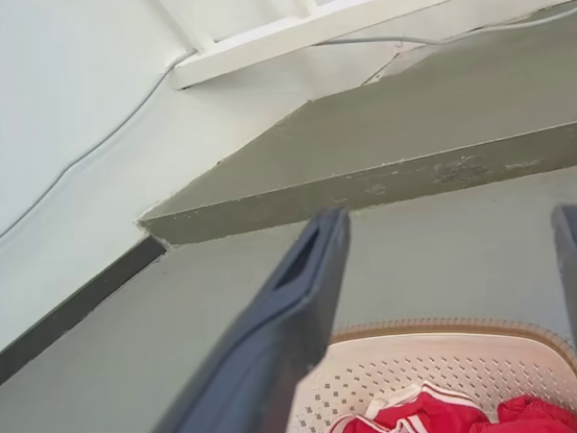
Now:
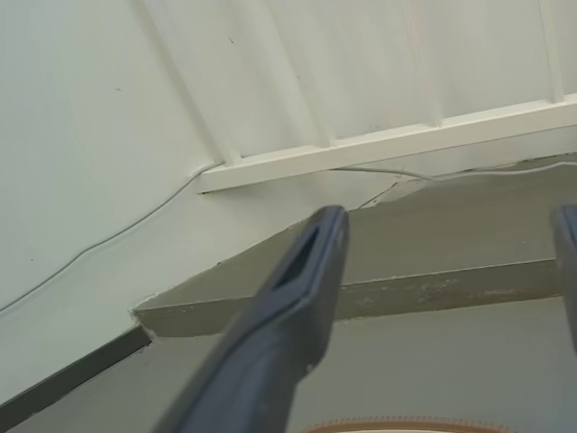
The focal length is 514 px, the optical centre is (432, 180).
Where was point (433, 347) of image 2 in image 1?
[453, 230]
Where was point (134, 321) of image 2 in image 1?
[143, 232]
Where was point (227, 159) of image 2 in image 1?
[200, 46]
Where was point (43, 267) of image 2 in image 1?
[30, 190]
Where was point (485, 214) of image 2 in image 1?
[500, 76]
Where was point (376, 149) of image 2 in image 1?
[363, 13]
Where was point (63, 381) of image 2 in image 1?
[85, 297]
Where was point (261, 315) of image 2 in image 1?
on the gripper
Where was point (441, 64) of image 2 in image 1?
out of view
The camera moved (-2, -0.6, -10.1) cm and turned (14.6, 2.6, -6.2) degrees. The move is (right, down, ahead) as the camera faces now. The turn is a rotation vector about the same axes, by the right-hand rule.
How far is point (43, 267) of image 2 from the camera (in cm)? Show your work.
In image 1: (30, 190)
Lens distortion: too large to triangulate
Estimated depth: about 80.8 cm
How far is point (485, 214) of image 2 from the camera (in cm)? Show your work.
In image 1: (500, 76)
Lens distortion: small
Corrected for the turn = (500, 76) rotated by (-14.6, -2.6, 6.2) degrees = (479, 215)
Parallax in x = 479 - 485 = -6 px, too small to triangulate
Estimated depth: about 88.9 cm
